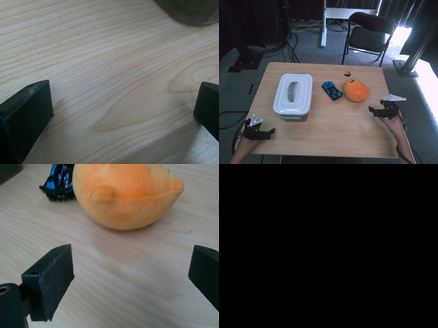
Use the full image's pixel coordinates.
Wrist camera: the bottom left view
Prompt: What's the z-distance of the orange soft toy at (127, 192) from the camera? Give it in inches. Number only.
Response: 5.9

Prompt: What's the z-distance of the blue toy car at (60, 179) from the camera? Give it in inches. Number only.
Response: 10.4

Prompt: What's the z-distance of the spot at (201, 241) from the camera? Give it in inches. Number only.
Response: 7.9

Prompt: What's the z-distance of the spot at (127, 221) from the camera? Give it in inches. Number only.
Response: 6.9

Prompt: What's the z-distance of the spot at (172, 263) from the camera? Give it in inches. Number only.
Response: 7.4

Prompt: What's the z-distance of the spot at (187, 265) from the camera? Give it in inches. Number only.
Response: 7.2

